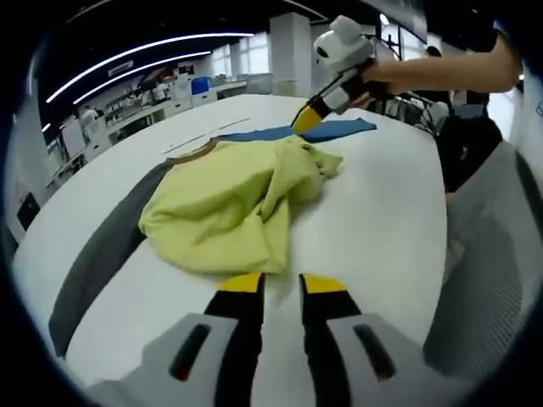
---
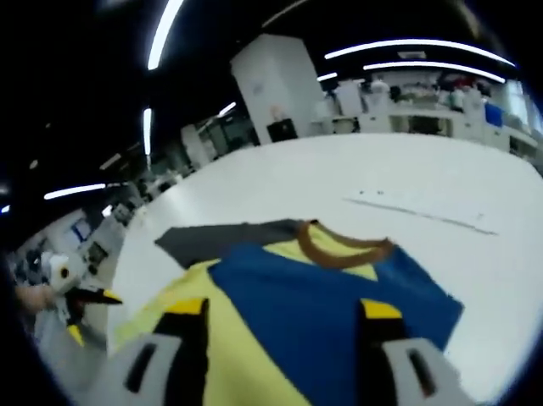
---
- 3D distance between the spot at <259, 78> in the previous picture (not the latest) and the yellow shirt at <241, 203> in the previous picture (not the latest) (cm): 283.0
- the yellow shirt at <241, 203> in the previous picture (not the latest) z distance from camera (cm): 19.9
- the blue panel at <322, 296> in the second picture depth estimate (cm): 16.6
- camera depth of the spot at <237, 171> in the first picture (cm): 27.6
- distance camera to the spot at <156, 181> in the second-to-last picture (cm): 27.3
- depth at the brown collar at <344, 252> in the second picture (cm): 20.2
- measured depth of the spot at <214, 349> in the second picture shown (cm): 14.4
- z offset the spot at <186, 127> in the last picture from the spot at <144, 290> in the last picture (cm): 416.7
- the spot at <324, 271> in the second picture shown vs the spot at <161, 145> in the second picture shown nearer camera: spot at <324, 271> in the second picture shown
